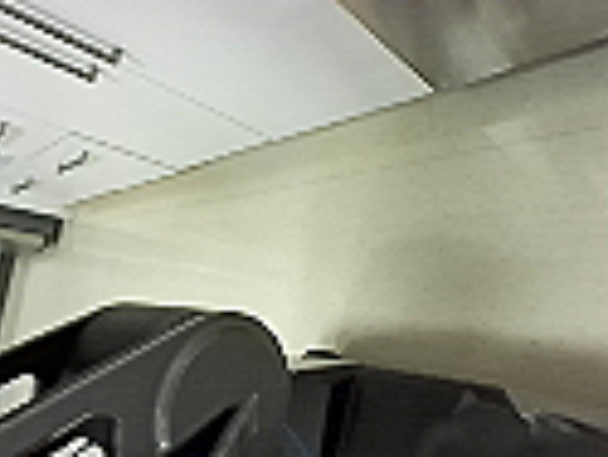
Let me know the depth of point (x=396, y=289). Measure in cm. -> The camera is separated from point (x=396, y=289) by 91.6 centimeters.
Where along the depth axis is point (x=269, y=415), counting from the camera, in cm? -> Looking through the camera, point (x=269, y=415) is about 31.2 centimeters away.
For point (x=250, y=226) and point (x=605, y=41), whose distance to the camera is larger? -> Checking point (x=250, y=226) against point (x=605, y=41), the farther from the camera turns out to be point (x=250, y=226).
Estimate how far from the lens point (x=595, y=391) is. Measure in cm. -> The camera is separated from point (x=595, y=391) by 64.6 centimeters.
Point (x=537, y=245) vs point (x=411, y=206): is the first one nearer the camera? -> yes
